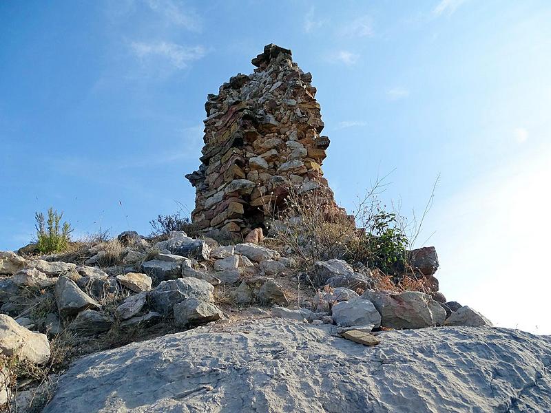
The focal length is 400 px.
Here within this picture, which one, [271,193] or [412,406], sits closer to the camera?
[412,406]

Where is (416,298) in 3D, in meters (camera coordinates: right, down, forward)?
(0.85, 0.56, 2.43)

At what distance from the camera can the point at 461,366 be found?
5.54 ft

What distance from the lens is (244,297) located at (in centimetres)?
287

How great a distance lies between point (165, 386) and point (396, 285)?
2.41 metres

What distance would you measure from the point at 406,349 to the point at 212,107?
261 inches

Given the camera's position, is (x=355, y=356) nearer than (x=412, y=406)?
No

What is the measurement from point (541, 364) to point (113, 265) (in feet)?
10.3

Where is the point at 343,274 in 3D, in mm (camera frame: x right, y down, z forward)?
(544, 544, 3229)

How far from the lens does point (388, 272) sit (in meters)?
3.95

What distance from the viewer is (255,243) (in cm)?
464

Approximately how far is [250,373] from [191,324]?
2.56ft

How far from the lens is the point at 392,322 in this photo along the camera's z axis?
2.33 metres

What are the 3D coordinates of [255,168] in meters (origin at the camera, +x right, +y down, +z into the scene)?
(-0.30, -0.59, 6.20)

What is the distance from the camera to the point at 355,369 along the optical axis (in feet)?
5.44

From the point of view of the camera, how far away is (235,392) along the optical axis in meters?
1.54

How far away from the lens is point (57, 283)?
262 centimetres

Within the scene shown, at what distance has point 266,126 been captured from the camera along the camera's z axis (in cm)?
658

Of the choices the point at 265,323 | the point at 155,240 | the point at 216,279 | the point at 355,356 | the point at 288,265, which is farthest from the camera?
the point at 155,240

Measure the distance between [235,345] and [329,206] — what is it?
3.71 m

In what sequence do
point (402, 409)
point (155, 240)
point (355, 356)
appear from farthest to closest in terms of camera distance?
point (155, 240), point (355, 356), point (402, 409)

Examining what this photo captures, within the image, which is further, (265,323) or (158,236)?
(158,236)

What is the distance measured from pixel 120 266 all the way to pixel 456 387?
2.71 metres
